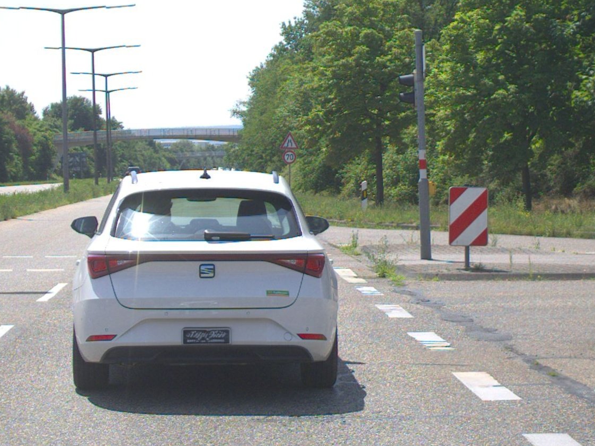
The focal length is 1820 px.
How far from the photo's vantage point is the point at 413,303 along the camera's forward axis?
1919 centimetres

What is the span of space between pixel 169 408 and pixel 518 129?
41.3 m

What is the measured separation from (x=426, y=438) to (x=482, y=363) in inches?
145

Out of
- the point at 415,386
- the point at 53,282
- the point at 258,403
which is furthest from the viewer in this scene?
the point at 53,282

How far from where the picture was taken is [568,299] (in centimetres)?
1976

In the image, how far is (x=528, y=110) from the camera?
47.9 meters

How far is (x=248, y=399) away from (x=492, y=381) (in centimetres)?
187

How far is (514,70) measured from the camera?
49.5 m

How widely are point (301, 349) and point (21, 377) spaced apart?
2.82 meters

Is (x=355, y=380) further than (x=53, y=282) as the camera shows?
No

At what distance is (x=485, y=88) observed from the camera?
4995 cm

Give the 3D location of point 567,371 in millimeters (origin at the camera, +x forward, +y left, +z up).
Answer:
(13122, -1935, -1059)

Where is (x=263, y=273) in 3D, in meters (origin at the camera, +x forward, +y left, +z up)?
(10.79, 0.20, -0.30)

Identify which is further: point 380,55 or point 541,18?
point 380,55

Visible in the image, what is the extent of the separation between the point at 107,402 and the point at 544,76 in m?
38.5

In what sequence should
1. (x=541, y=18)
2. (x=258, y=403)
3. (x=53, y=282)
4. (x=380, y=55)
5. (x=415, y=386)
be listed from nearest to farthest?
1. (x=258, y=403)
2. (x=415, y=386)
3. (x=53, y=282)
4. (x=541, y=18)
5. (x=380, y=55)

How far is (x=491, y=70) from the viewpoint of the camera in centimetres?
4883

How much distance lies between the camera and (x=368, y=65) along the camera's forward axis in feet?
185

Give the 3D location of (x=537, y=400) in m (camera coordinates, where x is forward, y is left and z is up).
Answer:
(11.44, -1.50, -1.11)

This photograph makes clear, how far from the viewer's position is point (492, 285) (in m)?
21.7

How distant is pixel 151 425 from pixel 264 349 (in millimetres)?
804

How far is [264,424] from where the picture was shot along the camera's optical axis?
34.6ft

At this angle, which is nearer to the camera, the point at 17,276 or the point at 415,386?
the point at 415,386
